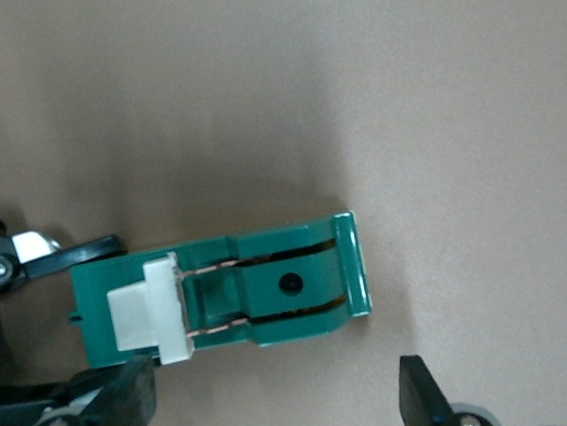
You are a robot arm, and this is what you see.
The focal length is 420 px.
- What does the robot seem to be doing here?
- Gripping or handling a green switch
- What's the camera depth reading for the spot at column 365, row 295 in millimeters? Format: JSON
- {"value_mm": 172}
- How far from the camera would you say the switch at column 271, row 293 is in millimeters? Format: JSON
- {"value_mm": 152}
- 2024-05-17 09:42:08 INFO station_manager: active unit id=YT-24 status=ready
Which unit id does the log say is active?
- YT-24
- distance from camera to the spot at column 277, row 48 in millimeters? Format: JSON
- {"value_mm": 197}
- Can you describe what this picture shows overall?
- A green plastic device with a white T-shaped handle and copper-coloured metal strips lies on a plain beige-grey surface. Black mechanical gripper parts reach in from the left and bottom edges, and soft shadows fall around the device.
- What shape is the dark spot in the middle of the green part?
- Round
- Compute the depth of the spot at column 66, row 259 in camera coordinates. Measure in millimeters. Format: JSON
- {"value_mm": 177}
